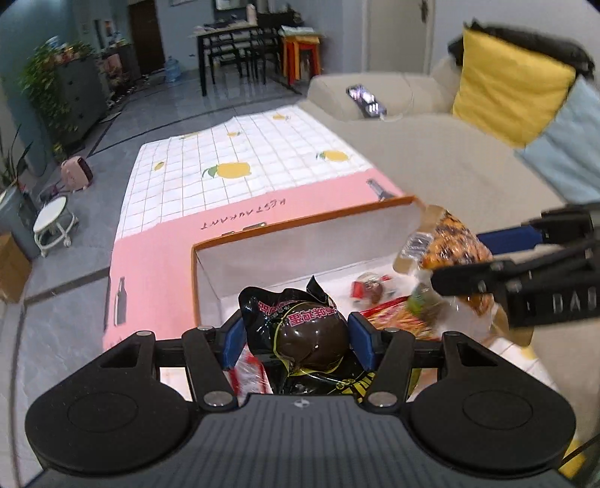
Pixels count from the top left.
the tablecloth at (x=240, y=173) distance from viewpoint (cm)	61
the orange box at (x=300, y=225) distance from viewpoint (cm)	33
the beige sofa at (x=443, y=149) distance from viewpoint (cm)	67
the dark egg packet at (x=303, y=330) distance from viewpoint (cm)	13
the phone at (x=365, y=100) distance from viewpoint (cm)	85
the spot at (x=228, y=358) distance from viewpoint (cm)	10
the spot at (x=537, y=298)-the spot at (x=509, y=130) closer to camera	spot at (x=537, y=298)
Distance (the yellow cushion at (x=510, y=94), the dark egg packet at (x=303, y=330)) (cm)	103
